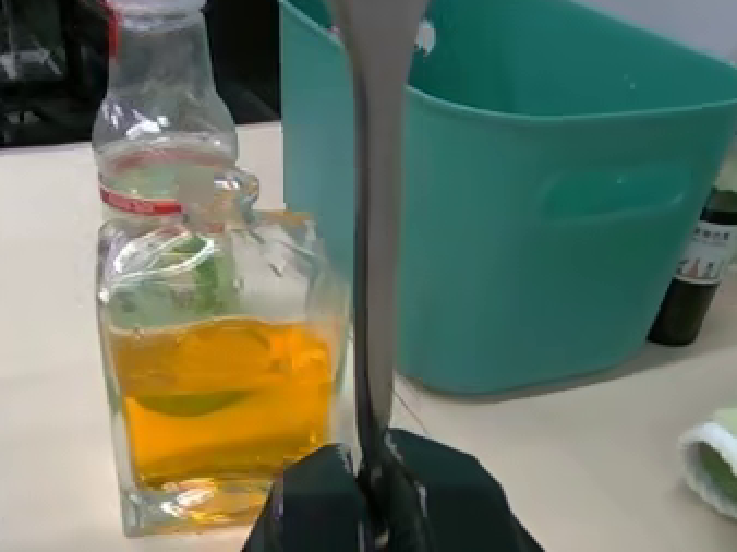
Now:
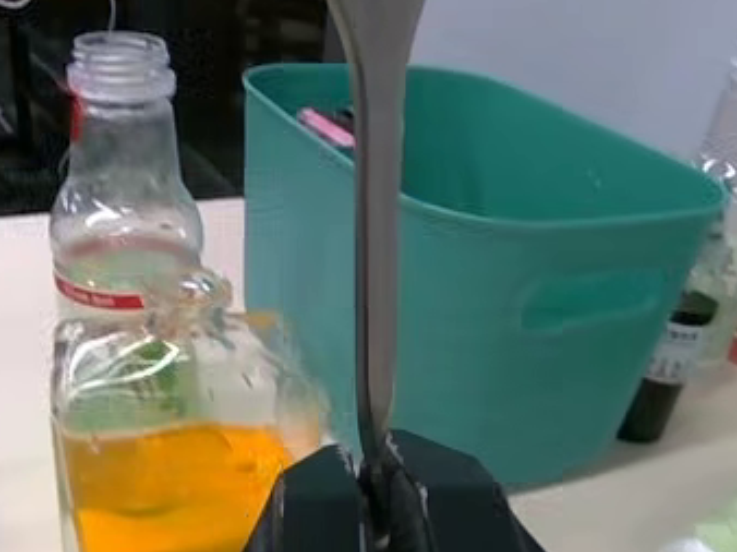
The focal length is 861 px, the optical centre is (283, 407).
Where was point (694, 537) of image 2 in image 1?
[712, 421]
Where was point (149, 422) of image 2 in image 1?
[189, 317]
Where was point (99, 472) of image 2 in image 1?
[143, 364]
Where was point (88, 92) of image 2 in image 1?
[123, 5]
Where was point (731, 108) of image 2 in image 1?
out of view
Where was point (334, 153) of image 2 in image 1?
hidden
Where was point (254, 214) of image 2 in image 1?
[288, 125]
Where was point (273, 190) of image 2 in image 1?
[306, 99]
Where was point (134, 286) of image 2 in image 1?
[172, 192]
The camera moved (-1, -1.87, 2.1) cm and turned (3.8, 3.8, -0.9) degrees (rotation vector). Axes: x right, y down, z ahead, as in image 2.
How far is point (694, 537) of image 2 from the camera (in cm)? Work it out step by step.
In image 1: (712, 421)
Lens distortion: small
Corrected for the turn = (712, 421) rotated by (-3.8, -3.8, 0.9) degrees = (644, 483)
Parallax in y = 483 - 537 = -54 px
Pixels from centre = 483 - 407 = 76 px
Depth = (focal length × move down - pixels from centre × move ahead) / parallax = (861 × (-1.87) - 76 × 2.1) / (-54) = (-1610.07 - 159.6) / (-54) = -1769.67 / (-54) = 32.8 cm
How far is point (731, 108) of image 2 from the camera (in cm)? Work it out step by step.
In image 1: out of view, so can't triangulate
Depth ≈ 44.6 cm
